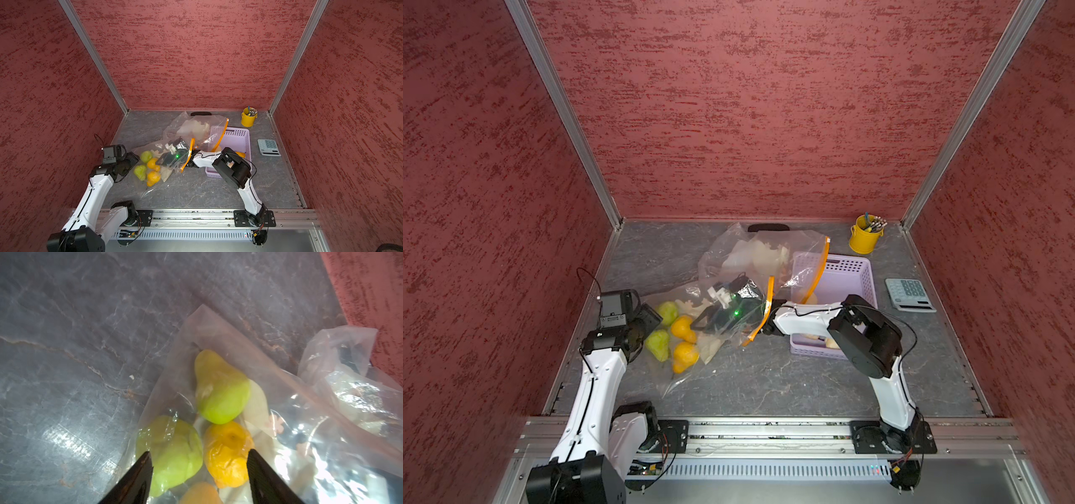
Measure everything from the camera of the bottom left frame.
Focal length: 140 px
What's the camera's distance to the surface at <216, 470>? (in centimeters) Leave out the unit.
15.6

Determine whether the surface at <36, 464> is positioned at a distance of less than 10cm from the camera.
nope

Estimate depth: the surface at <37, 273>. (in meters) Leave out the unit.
0.137

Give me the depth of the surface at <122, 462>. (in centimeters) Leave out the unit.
16.6

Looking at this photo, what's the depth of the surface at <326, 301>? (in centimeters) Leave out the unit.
35.8

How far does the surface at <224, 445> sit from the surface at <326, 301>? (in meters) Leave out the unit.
0.435

